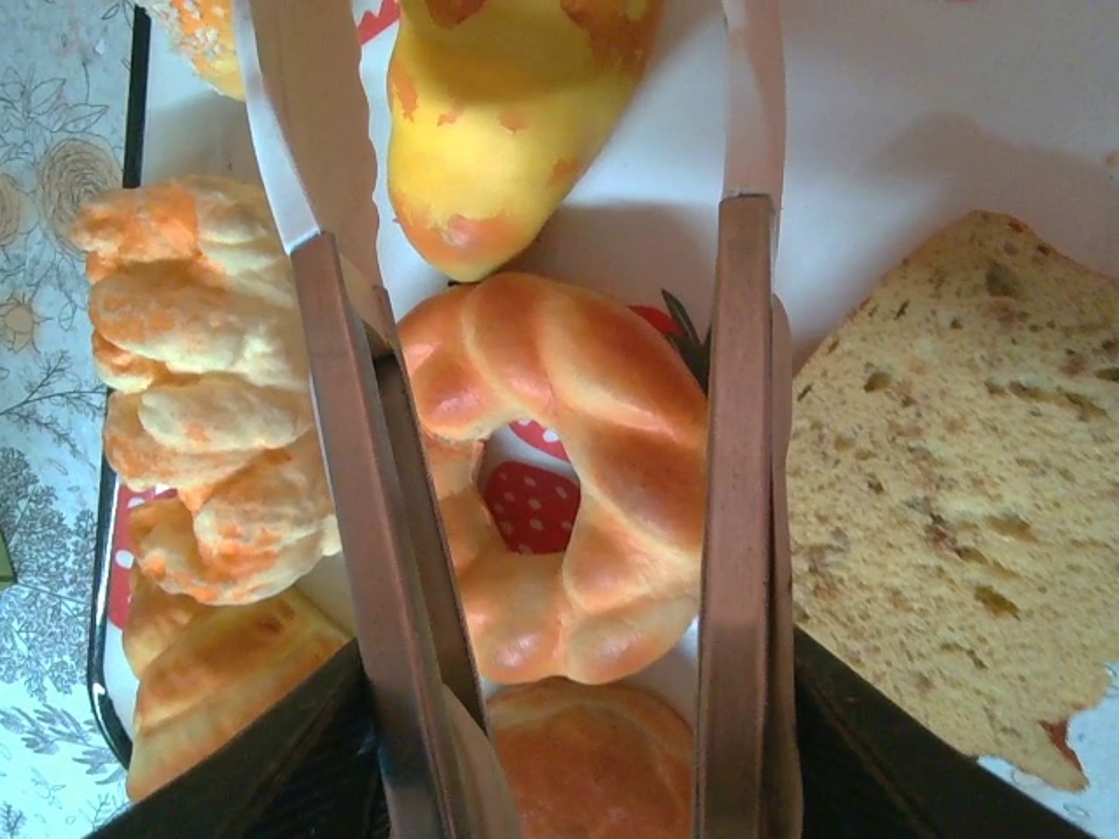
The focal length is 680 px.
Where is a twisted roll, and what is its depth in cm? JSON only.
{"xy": [511, 348], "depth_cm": 15.4}
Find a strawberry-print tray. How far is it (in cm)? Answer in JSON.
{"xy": [938, 109], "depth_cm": 15.2}
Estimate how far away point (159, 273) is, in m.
0.161
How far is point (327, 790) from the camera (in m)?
0.075
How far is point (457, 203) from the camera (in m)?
0.154
